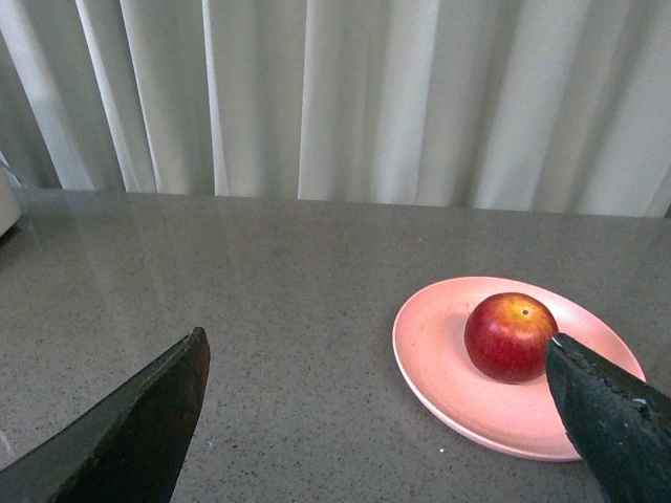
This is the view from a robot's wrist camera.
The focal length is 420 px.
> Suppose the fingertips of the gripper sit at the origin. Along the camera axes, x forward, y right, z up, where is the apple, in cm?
(25.4, 14.2, -3.6)
